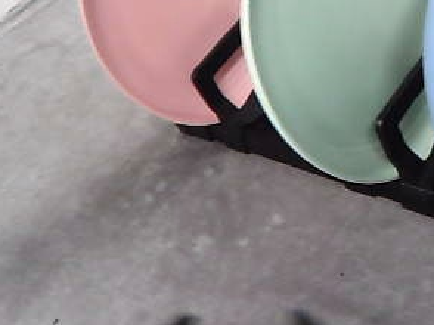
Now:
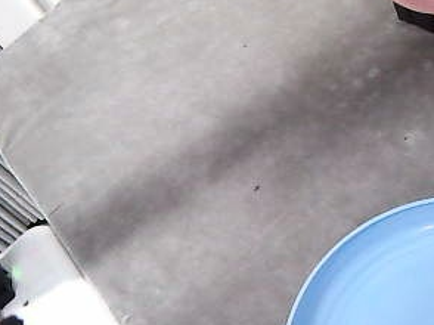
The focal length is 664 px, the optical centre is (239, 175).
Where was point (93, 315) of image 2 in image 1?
out of view
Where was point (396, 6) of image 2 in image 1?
[171, 121]
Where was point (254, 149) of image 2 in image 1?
[52, 281]
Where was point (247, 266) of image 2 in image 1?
out of view
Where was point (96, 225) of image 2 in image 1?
out of view
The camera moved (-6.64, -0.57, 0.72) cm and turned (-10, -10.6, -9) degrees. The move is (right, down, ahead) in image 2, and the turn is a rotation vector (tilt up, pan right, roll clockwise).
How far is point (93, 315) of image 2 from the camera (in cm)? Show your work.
Same point in image 1: out of view, so can't triangulate
Depth ≈ 53.1 cm
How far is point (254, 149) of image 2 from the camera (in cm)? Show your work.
Same point in image 1: (52, 281)
Lens distortion: small
Corrected for the turn = (52, 281) rotated by (10, 10.6, 9) degrees = (176, 143)
Disparity in x = 176 − 254 = -78 px
Pixels from centre = 176 − 239 = -63 px
Depth = (focal length × move right − pixels from centre × move ahead) ÷ disparity = (664 × (-6.64) − (-63) × 0.72) ÷ (-78) = (-4408.96 − (-45.36)) ÷ (-78) = -4363.6 ÷ (-78) = 55.9 cm
